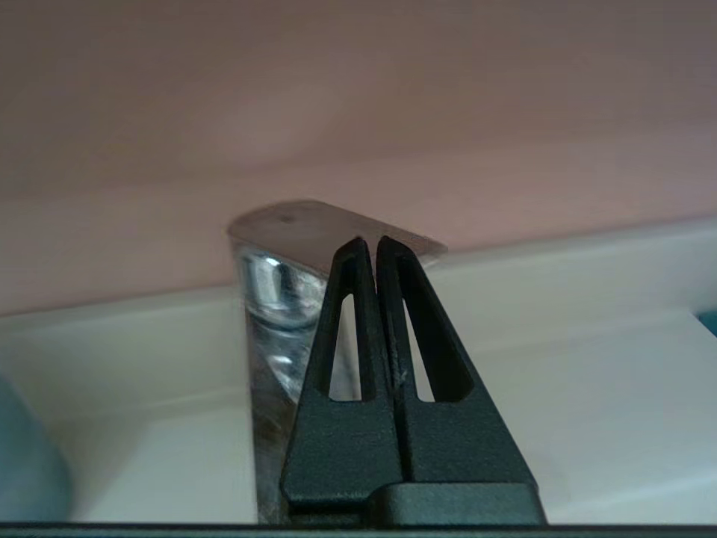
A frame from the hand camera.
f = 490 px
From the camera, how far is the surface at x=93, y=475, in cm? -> 28.7cm
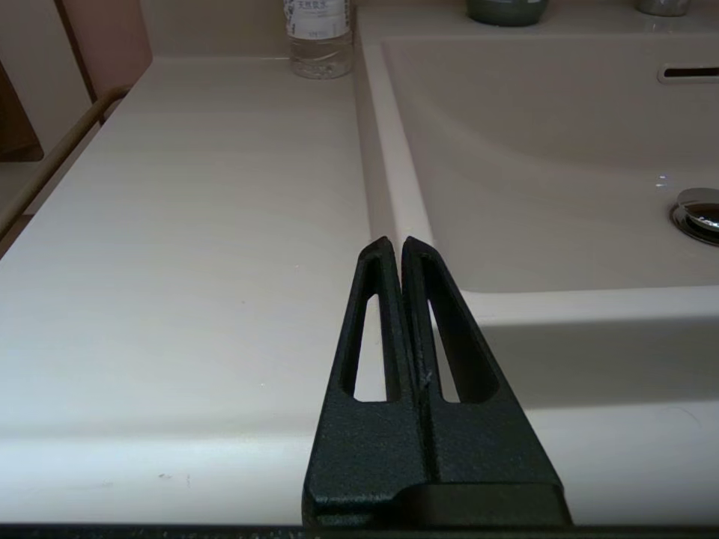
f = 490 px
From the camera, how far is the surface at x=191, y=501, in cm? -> 18.4cm
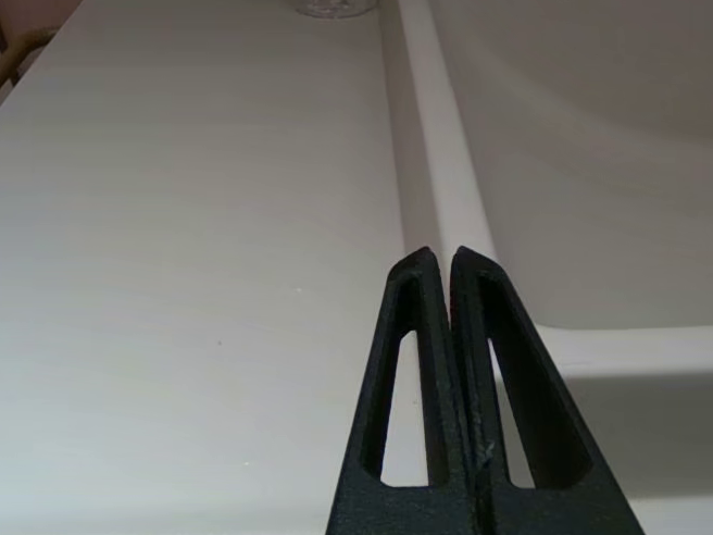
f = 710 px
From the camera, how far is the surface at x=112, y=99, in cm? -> 41.6cm
